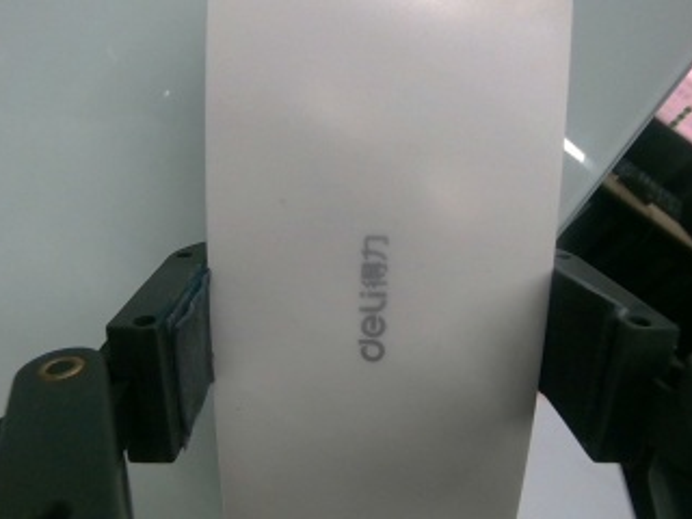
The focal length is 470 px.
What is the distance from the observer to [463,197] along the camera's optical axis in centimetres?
8.7

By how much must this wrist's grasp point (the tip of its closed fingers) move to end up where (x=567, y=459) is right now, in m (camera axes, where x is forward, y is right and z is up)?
(0.258, 0.168, -0.148)

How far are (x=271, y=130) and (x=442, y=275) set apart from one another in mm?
41

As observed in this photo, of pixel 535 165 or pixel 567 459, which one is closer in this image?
pixel 535 165

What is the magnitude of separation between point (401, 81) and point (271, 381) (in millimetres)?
62

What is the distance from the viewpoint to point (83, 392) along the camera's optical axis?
2.40 inches

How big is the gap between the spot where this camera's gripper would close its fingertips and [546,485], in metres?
0.302

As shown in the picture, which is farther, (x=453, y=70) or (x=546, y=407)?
(x=546, y=407)

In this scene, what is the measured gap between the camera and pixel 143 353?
6.9 centimetres

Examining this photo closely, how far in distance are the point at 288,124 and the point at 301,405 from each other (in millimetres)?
54

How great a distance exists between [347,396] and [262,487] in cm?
2.9

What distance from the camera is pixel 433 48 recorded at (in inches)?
3.31

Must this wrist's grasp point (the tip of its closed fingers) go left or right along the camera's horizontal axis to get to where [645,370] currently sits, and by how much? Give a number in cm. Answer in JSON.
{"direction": "right", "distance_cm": 4.2}

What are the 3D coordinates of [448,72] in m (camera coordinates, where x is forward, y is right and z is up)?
(0.085, 0.018, 0.033)

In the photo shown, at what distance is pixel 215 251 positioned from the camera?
8.8 centimetres

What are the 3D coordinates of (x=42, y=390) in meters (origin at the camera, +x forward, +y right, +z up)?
(0.061, -0.041, -0.018)

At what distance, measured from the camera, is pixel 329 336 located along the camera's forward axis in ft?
0.297

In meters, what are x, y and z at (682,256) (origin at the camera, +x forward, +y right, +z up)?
(1.081, 0.759, 0.007)

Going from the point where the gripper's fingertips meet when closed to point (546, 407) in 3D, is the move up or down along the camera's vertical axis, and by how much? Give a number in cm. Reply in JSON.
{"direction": "down", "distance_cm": 11.8}

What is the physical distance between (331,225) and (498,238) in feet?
0.102

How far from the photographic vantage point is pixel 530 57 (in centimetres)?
8.5

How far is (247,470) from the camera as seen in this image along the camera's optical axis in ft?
0.320

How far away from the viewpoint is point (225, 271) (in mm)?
89
